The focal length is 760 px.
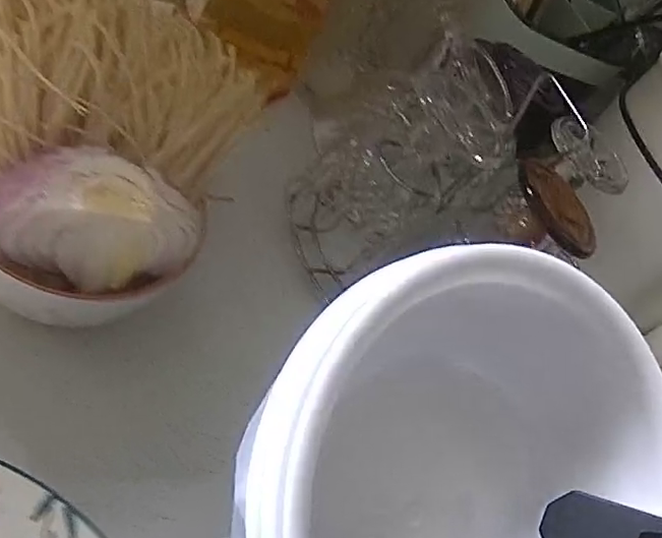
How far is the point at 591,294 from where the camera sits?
0.18 meters

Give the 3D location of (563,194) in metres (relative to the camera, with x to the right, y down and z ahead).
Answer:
(0.122, -0.041, 0.388)

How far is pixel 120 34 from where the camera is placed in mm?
316

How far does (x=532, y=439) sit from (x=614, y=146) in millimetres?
391

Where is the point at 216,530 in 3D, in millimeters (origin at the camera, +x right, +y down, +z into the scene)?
(-51, 115, 323)

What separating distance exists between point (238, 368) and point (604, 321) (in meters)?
0.24

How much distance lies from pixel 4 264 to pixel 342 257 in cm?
22.3

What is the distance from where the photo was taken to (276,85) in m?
0.52

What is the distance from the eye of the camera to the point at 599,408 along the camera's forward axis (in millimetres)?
190

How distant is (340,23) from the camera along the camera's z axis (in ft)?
1.66

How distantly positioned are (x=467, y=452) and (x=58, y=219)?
164mm

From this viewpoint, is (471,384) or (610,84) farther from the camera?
(610,84)

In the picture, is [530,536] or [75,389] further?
[75,389]

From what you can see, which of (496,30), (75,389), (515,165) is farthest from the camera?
(496,30)

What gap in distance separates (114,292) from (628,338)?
0.20 meters

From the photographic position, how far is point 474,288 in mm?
173

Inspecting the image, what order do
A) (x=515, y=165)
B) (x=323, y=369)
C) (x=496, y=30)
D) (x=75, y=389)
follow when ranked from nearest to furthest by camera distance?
(x=323, y=369), (x=75, y=389), (x=515, y=165), (x=496, y=30)

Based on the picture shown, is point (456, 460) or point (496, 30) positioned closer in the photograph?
point (456, 460)

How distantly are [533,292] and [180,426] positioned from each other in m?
0.22

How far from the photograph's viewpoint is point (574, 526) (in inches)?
7.01

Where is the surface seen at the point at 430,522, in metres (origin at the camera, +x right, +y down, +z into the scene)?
(0.027, 0.067, 0.194)

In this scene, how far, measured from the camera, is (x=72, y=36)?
292 millimetres

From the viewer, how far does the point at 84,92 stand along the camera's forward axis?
30.3 centimetres
